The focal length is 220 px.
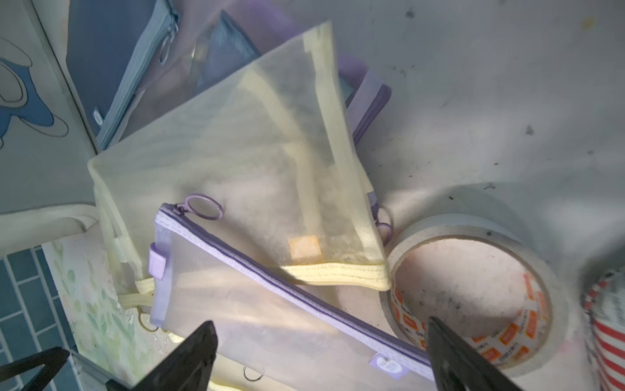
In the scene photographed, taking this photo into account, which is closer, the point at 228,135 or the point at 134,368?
the point at 228,135

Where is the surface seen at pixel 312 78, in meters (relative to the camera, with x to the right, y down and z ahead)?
(-0.001, -0.055, 0.105)

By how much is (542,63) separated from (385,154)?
0.085 metres

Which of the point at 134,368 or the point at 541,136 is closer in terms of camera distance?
the point at 541,136

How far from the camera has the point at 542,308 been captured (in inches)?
4.59

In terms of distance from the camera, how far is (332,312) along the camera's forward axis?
0.412 ft

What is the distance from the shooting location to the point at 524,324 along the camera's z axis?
5.02 inches

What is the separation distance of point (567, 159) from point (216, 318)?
0.244m

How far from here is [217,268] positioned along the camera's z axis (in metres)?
0.149

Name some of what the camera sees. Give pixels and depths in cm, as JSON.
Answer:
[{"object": "tape roll", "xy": [474, 305], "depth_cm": 14.6}, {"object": "purple-trimmed pouch", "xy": [270, 325], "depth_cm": 16.5}]

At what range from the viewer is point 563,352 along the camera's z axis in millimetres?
131

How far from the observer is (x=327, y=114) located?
0.103 meters

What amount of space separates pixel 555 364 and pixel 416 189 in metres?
0.128

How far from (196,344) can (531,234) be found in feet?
0.580

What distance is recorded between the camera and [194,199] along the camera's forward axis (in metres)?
0.154

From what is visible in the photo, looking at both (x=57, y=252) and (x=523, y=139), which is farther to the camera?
(x=57, y=252)

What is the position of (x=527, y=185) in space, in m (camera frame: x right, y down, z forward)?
(0.119, -0.009, 0.123)

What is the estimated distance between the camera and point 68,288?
0.481 m
